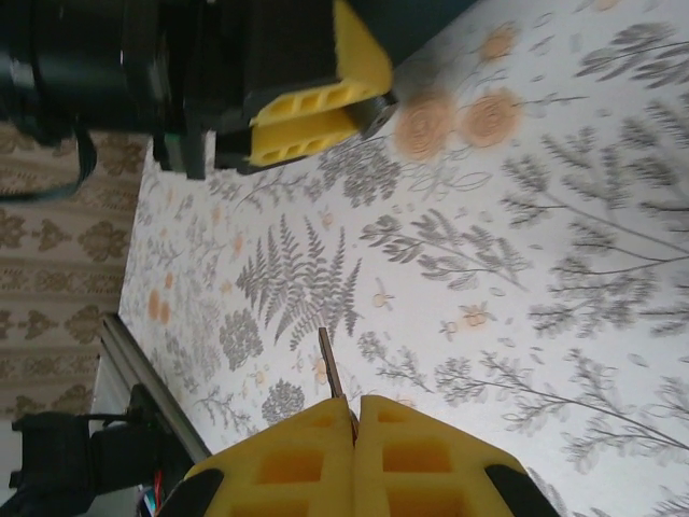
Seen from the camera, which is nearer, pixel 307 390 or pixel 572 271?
pixel 572 271

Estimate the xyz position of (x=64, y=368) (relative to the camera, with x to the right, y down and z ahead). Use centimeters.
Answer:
(-46.4, 18.1, 68.0)

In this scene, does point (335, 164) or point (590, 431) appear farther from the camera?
point (335, 164)

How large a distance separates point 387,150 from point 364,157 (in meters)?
0.019

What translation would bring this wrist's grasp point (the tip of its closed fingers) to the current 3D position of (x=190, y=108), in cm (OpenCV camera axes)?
(-5.6, -8.7, 5.1)

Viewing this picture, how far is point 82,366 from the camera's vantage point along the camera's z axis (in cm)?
69.7

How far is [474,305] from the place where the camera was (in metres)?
0.206

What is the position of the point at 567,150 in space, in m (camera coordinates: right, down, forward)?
(0.095, -0.046, 0.180)

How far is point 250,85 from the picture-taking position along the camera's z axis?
145mm

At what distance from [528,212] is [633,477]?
0.361 ft

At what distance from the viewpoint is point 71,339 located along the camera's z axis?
677 millimetres

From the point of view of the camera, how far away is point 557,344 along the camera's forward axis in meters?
0.176

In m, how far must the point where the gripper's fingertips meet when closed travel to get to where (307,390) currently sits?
0.211

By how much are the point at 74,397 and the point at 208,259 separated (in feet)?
1.579

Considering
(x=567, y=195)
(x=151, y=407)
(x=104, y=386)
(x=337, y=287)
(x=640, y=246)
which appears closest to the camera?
(x=640, y=246)

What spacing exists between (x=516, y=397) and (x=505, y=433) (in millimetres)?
17

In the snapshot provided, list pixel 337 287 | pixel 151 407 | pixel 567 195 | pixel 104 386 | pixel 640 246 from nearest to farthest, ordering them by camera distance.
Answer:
pixel 640 246
pixel 567 195
pixel 337 287
pixel 151 407
pixel 104 386

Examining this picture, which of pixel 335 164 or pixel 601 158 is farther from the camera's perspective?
pixel 335 164

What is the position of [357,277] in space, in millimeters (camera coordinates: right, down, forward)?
(7, 12, 266)

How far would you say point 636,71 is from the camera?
6.41 inches

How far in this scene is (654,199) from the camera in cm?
15.5

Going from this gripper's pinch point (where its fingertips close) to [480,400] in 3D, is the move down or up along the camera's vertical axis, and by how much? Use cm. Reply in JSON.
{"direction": "down", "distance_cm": 3.2}

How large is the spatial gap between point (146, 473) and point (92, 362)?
1.140 feet

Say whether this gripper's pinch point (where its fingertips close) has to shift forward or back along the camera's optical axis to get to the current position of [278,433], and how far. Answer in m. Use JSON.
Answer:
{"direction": "back", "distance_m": 0.019}

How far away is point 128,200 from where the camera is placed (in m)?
0.681

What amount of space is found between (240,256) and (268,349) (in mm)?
93

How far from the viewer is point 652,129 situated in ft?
0.516
